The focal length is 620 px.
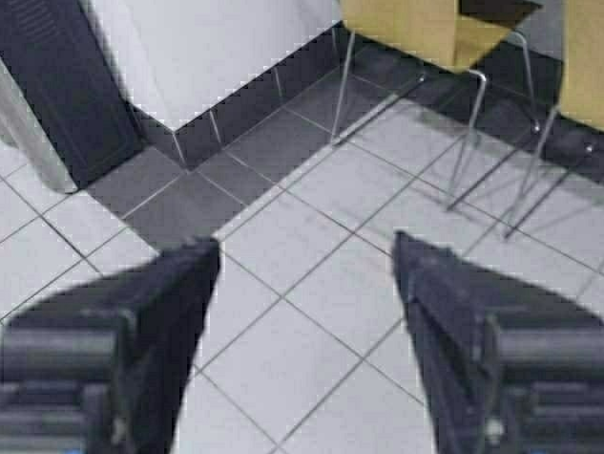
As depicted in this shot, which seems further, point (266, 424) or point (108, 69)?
point (108, 69)

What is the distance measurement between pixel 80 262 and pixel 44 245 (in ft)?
0.508

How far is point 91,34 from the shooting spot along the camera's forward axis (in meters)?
1.735

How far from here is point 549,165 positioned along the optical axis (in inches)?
68.92

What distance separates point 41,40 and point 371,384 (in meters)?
1.228

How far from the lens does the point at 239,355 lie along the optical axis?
4.931ft

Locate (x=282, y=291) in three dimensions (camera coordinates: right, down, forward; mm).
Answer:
(-49, 166, 1608)

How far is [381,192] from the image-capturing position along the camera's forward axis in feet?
5.815

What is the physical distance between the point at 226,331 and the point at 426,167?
2.460 ft

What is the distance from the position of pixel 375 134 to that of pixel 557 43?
1.958ft

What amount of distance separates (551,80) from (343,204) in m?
0.754

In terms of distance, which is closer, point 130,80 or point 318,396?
point 318,396

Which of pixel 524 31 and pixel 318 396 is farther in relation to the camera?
pixel 524 31

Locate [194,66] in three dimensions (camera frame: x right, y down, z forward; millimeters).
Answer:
(-305, -455, 1749)

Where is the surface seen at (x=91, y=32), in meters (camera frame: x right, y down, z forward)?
(-0.591, -0.547, 1.738)

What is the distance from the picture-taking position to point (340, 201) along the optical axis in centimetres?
177.7

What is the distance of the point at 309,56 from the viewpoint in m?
2.058

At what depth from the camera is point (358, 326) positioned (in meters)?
1.500

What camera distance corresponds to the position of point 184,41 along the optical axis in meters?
1.679

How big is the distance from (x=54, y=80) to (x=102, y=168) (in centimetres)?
34.1

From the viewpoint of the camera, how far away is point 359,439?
1.323 meters
